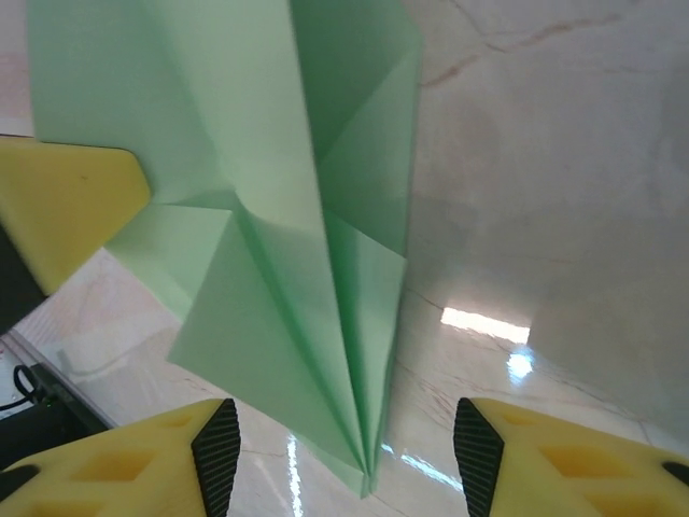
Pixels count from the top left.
how far left or right do the fingers have to go to be in line with the paper at (264,112)
(in centimetres)

left 2.1

What's the distance from my viewpoint to the paper at (264,112)? (in centimetres)

10.8

in my own camera frame should I move up or down so I'm pointing straight at the paper at (264,112)

up

